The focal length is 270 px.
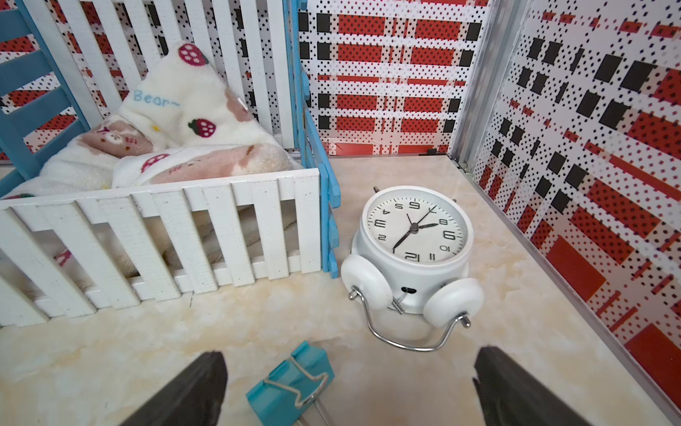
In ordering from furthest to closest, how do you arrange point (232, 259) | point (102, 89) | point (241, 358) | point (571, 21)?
point (102, 89), point (571, 21), point (232, 259), point (241, 358)

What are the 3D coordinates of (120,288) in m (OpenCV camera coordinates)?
(-0.176, 0.057, 0.220)

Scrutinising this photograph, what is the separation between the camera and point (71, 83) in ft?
1.16

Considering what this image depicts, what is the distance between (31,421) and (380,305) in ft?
0.77

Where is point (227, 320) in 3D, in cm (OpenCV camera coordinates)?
(-9.5, 8.4, 22.7)

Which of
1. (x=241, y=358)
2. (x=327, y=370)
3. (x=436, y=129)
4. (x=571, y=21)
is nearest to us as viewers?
(x=327, y=370)

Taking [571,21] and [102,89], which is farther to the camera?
[102,89]

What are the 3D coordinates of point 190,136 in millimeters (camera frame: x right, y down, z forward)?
(-203, -97, 374)

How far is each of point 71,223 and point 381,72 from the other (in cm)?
41.4

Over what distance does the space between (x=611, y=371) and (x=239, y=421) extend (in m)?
0.28

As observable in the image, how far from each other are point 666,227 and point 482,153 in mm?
279

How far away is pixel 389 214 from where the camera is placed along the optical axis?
0.27m

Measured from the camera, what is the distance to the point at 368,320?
0.702 ft

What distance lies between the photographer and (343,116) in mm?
470

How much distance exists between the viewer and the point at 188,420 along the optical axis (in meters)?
0.08

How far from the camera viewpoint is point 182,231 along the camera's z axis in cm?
20.4

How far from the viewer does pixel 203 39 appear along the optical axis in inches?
14.04

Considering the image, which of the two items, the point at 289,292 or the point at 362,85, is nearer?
the point at 289,292

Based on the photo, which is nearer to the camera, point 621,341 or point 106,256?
point 106,256

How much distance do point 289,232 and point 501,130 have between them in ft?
1.29

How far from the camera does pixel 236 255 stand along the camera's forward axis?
0.23m

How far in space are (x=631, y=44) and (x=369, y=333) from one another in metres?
0.36

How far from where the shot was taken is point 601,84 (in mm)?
284
